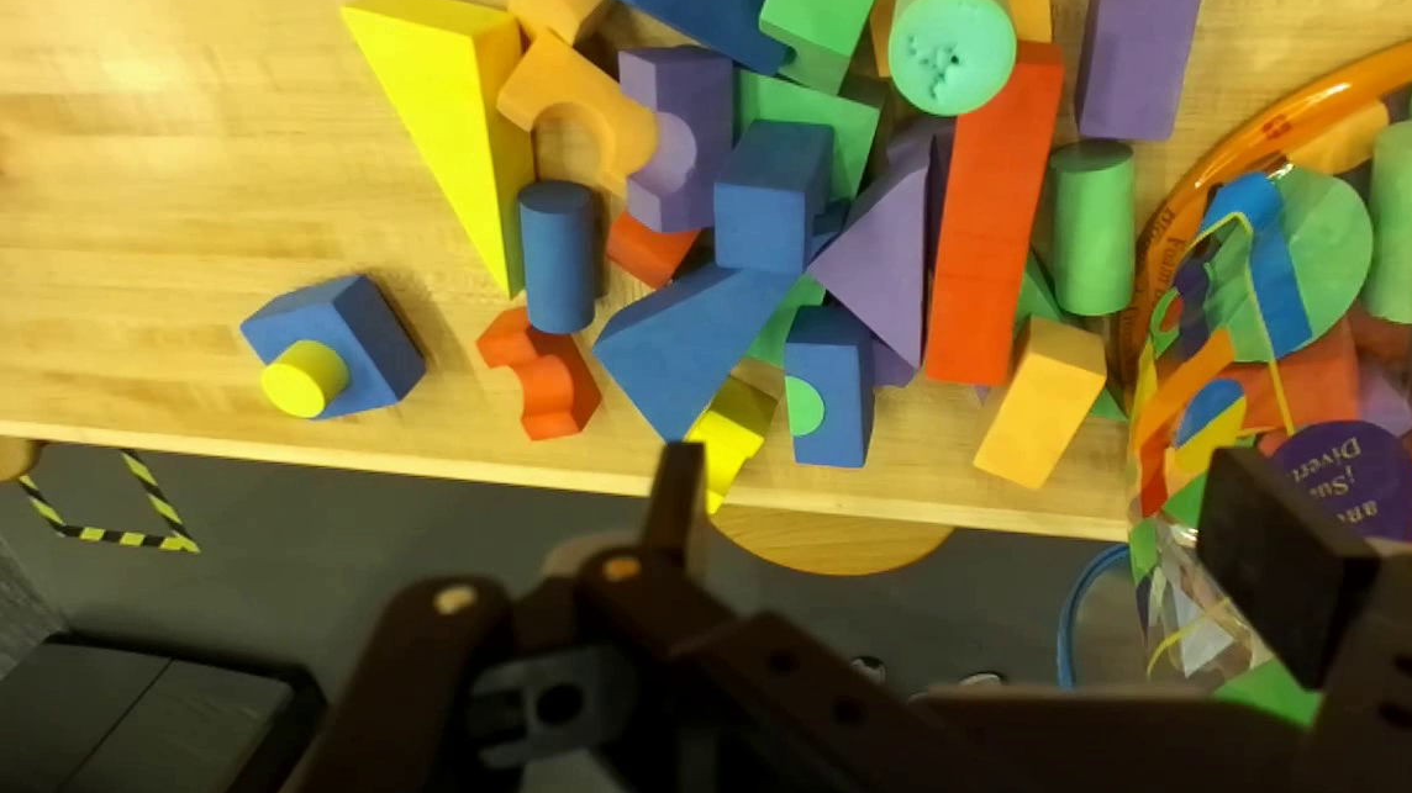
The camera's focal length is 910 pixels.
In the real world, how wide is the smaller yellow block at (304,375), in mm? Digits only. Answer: 49
